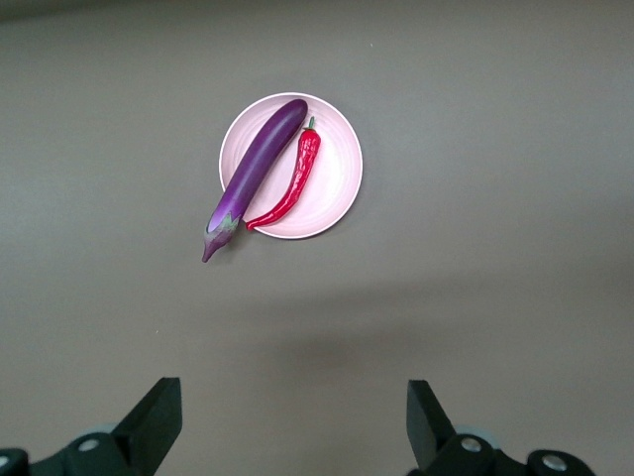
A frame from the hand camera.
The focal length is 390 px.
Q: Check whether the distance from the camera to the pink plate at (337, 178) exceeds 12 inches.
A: yep
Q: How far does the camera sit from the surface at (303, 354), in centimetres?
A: Close to 56.6 centimetres.
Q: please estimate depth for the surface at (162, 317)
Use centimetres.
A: It's roughly 57.5 centimetres from the lens.
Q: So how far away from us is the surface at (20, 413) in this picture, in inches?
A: Its depth is about 23.6 inches.
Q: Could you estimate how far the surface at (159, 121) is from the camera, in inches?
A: Maybe 21.8 inches.
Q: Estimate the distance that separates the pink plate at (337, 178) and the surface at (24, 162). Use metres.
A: Roughly 0.469 metres in a straight line.
